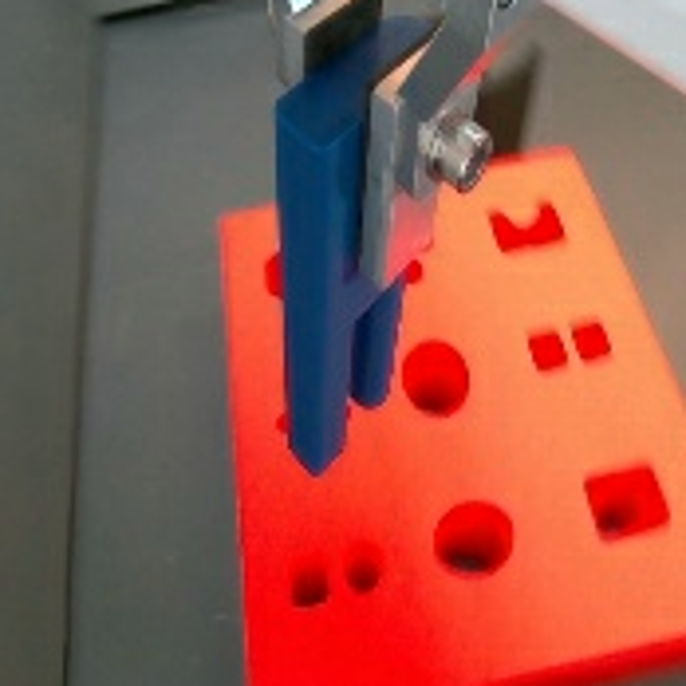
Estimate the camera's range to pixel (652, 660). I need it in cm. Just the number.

28.8

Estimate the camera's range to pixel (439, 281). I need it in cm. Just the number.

35.7

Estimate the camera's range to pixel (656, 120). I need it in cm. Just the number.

48.8

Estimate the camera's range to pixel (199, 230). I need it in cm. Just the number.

44.7

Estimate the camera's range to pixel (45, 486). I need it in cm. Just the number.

33.9

